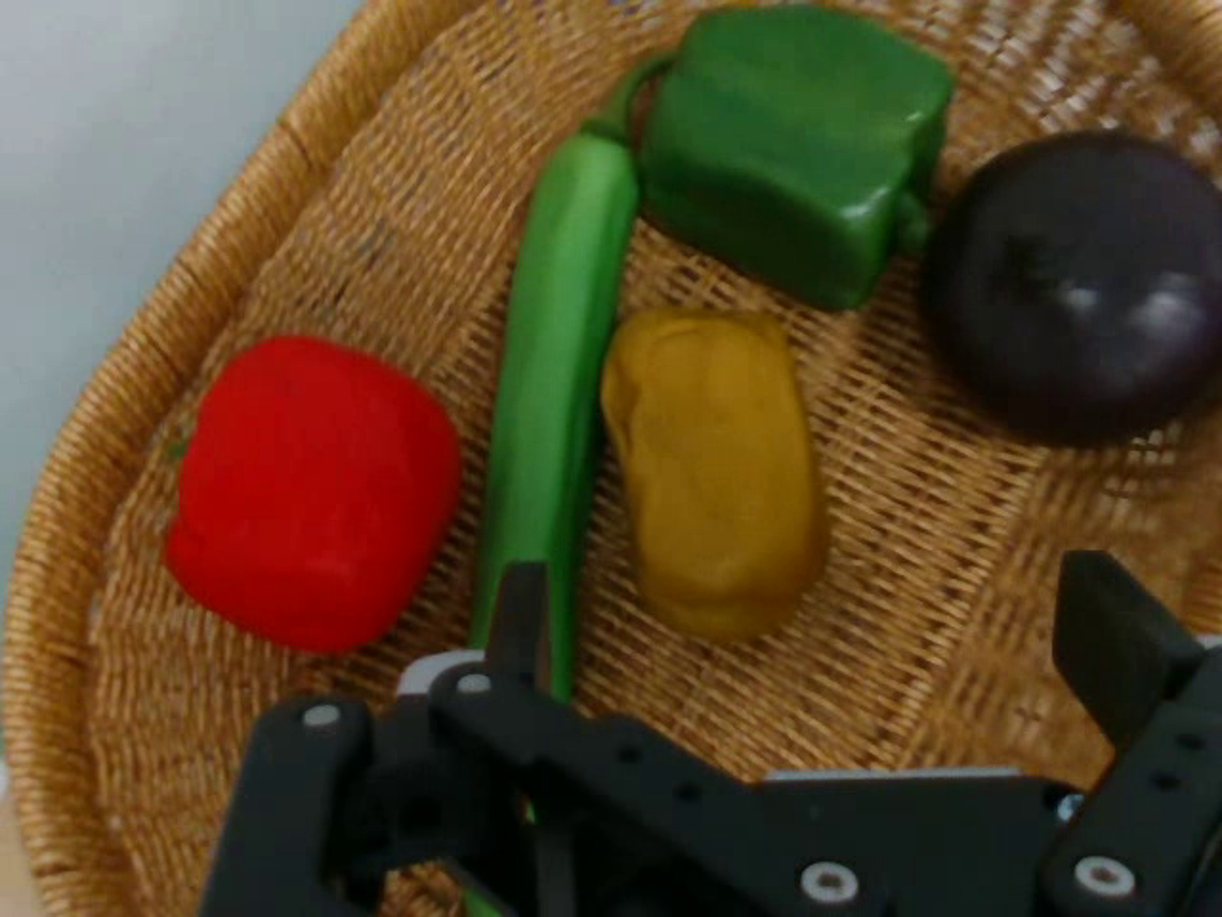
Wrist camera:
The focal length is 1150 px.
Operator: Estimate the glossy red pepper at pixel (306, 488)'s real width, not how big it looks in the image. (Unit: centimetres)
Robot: It's about 6.4 centimetres across.
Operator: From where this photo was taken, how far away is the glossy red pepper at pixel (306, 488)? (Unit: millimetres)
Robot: Roughly 271 millimetres from the viewpoint.
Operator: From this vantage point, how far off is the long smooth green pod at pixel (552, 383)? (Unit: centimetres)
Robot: Its depth is about 31.6 centimetres.
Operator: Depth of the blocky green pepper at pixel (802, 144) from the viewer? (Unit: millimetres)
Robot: Its depth is about 304 millimetres.
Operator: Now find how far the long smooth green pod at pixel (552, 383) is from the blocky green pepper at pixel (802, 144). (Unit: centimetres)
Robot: Just about 9.1 centimetres.
